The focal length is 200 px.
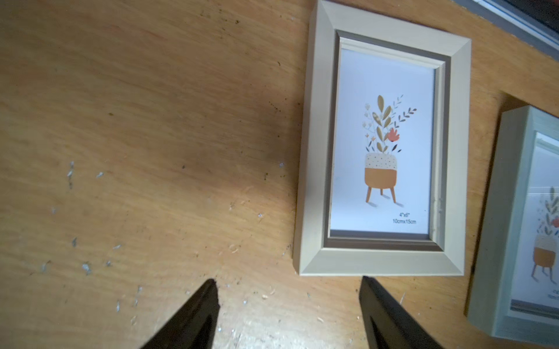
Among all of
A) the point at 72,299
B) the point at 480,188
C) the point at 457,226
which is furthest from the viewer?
the point at 480,188

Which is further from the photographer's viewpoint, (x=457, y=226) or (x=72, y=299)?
(x=457, y=226)

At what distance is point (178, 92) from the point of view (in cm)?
15.0

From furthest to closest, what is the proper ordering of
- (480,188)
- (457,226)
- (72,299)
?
1. (480,188)
2. (457,226)
3. (72,299)

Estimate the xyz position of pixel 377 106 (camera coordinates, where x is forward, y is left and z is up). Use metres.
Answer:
(0.171, -0.083, 0.056)

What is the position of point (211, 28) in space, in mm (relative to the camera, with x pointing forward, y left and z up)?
(155, 57, 109)

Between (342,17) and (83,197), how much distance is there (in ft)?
0.757

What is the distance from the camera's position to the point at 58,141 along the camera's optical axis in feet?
0.443

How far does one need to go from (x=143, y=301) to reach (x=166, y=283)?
0.019 meters

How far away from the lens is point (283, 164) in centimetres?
16.3

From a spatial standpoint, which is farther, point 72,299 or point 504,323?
point 504,323

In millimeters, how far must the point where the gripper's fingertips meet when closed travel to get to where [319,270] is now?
58

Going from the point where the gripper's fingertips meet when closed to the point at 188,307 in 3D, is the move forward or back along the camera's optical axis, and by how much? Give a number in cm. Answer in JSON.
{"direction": "back", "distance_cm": 1.8}

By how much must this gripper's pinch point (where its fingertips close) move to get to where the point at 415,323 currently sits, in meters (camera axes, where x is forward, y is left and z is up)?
(-0.033, -0.042, 0.006)

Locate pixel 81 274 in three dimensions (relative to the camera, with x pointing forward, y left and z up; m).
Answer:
(0.136, 0.140, -0.065)

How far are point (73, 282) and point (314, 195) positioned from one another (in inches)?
7.04

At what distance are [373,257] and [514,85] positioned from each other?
0.769ft

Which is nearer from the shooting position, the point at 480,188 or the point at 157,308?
the point at 157,308

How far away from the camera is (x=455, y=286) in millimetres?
189

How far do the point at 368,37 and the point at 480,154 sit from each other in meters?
0.159

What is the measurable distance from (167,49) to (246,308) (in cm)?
19.8

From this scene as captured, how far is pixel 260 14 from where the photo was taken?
162mm

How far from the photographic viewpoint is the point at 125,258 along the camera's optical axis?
0.141 metres

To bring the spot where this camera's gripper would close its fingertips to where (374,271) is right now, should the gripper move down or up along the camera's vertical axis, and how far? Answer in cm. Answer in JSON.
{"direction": "down", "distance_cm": 2.1}

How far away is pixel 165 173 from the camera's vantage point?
147 millimetres

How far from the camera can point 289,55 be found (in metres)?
0.165

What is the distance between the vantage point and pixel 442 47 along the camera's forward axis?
17.4 cm
